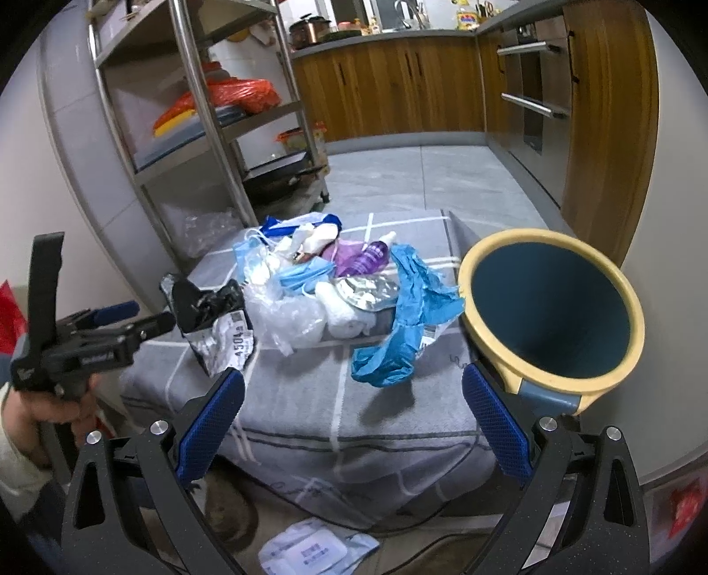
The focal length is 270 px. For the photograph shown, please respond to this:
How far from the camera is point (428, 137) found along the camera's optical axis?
1.48 meters

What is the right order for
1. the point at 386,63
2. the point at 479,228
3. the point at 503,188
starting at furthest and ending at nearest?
1. the point at 386,63
2. the point at 503,188
3. the point at 479,228

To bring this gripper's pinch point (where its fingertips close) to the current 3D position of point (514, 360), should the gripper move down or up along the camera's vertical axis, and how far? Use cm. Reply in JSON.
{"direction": "down", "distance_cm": 2.5}

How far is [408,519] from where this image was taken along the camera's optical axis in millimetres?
303

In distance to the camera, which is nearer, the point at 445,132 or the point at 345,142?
the point at 445,132

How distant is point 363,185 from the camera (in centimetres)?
119.5

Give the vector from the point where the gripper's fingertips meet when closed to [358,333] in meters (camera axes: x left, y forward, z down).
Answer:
(-0.002, 0.160, 0.008)

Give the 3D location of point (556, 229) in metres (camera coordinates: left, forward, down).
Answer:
(-0.634, 0.668, -0.195)

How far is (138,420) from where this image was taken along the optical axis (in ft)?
1.09

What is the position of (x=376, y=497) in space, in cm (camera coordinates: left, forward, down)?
(-2.8, 28.2, 27.2)

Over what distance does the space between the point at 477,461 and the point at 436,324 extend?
0.15 meters

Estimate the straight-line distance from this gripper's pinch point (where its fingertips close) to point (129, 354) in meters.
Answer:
0.15

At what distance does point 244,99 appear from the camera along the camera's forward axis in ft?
1.66

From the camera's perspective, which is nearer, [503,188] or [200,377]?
[200,377]

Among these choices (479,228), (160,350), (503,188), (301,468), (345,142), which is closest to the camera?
(301,468)

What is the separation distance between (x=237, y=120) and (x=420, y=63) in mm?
1274

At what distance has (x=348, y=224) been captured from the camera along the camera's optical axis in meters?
0.50

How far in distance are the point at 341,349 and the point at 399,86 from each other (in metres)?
1.64

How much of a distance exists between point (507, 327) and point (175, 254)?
0.92 metres

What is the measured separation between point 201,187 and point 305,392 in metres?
0.92

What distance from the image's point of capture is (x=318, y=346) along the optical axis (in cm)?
30.8

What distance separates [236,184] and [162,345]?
373 mm

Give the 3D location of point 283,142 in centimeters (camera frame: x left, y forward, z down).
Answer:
(37.5, 123.6, -78.0)

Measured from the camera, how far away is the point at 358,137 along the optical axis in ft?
5.18

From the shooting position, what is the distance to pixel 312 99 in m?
1.42

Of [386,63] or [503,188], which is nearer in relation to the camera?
[503,188]

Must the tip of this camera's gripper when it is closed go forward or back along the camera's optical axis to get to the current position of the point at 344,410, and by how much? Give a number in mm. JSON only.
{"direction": "forward", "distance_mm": 115}
